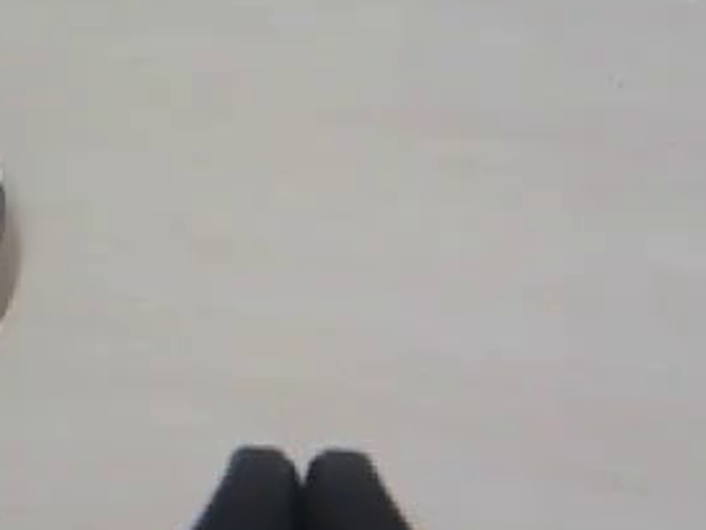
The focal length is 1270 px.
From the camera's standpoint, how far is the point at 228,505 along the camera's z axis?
0.104 metres

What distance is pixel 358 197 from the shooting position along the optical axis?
484mm

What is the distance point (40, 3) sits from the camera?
0.601 metres

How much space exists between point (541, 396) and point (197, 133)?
0.191 meters

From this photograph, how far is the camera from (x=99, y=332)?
0.410m

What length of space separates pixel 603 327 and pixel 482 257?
5.1 cm

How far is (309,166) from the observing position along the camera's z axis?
1.635 feet

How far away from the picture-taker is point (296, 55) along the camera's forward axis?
57.3 cm

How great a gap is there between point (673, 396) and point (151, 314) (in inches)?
6.62

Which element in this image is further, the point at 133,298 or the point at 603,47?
the point at 603,47

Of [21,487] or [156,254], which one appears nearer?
[21,487]

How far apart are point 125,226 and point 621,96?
232mm

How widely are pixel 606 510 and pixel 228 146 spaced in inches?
8.63

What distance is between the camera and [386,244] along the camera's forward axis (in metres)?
0.461

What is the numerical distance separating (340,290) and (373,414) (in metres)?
0.062

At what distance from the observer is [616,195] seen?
1.628ft

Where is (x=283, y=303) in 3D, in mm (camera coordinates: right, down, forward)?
(-24, 13, 428)

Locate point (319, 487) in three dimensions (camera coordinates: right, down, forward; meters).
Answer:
(-0.003, 0.019, 0.108)

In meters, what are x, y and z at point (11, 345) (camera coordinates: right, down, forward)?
(-0.109, 0.026, 0.401)

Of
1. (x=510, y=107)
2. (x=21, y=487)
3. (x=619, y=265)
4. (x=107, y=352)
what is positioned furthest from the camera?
(x=510, y=107)

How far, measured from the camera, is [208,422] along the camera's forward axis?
0.380 m

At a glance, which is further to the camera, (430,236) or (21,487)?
(430,236)

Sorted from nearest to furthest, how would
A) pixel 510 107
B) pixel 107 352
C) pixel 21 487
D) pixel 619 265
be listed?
1. pixel 21 487
2. pixel 107 352
3. pixel 619 265
4. pixel 510 107
